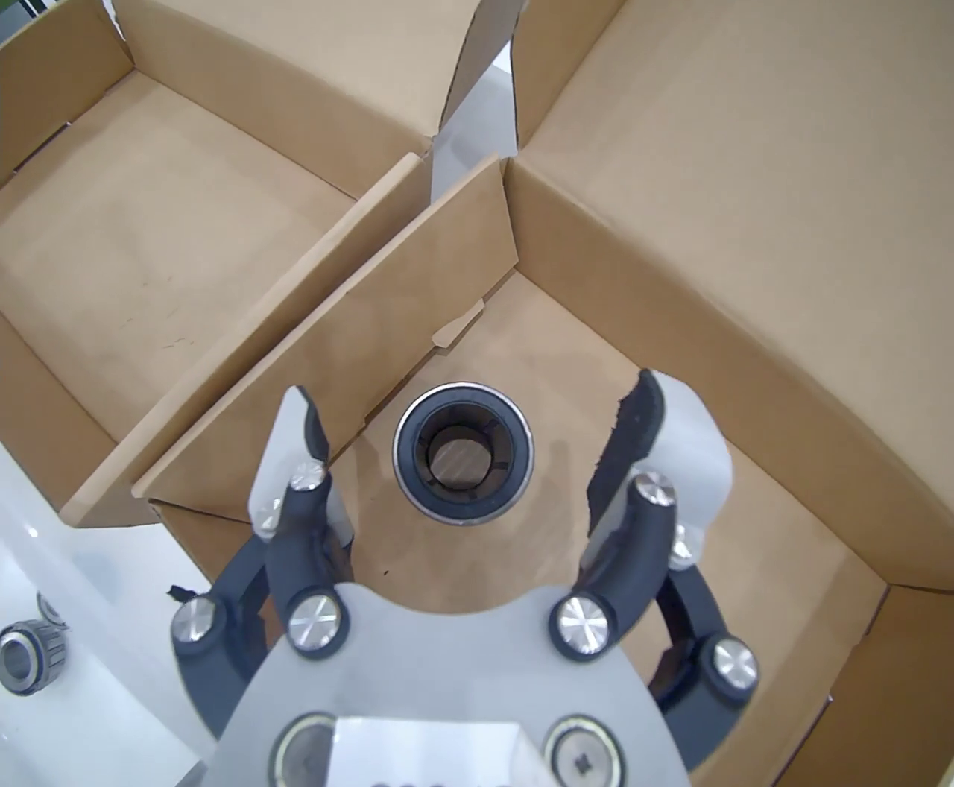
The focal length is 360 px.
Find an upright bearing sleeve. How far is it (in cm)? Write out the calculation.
Location: (463, 510)
Edges: (462, 382), (462, 525)
Size in pixels = 525 - 382 = 143 px
Physical size ≈ 4.9 cm
Distance from the camera = focal length × physical size / size in pixels = 360 × 4.9 / 143 = 12.3 cm
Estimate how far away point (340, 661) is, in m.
0.05
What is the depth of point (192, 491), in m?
0.14
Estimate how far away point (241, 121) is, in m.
0.23
